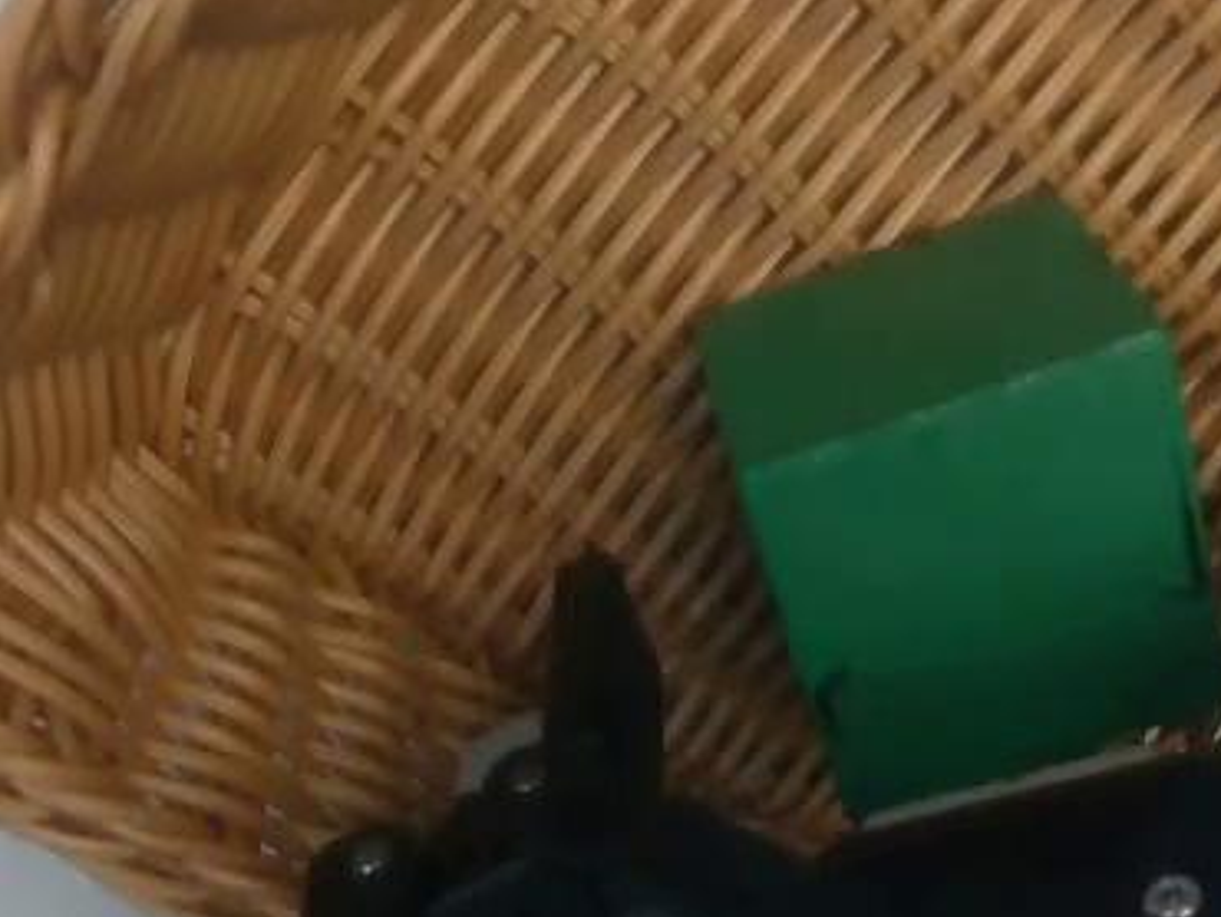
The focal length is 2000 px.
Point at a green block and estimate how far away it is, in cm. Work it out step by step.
Position in the image: (952, 410)
Opposite edges: (766, 569), (1187, 435)
Size in pixels = sqrt((1187 - 766)^2 + (569 - 435)^2) = 442 px
Physical size ≈ 4.8 cm
Distance from the camera = focal length * physical size / size in pixels = 2000 * 4.8 / 442 = 21.7 cm
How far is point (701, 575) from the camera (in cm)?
28.1
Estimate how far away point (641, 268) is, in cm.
25.8
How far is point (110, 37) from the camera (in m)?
0.192
